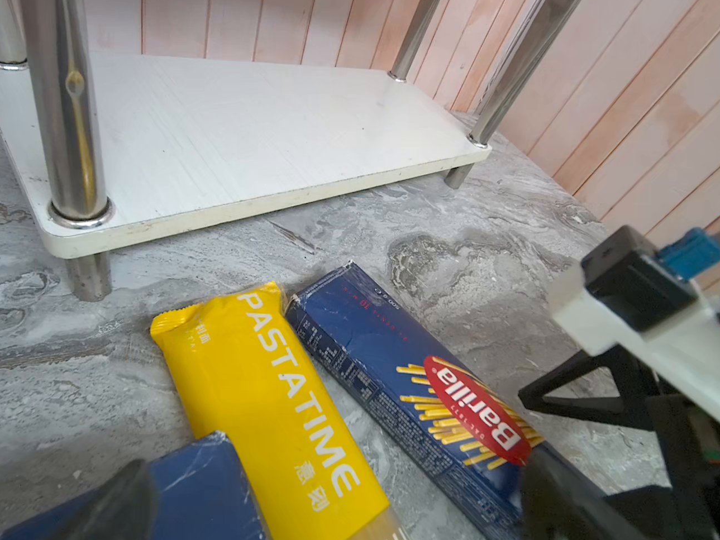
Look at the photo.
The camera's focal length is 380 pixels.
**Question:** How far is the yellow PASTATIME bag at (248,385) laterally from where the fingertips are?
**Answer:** 48 millimetres left

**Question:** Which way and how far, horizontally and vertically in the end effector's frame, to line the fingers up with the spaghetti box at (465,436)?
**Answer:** 79 millimetres right and 101 millimetres down

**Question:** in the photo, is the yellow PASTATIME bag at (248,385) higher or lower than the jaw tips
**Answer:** higher

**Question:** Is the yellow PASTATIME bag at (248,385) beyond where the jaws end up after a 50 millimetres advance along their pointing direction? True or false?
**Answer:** true

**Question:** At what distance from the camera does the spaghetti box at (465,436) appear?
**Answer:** about 225 millimetres

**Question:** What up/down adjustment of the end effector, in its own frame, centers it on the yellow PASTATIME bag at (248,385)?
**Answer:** 66 millimetres down

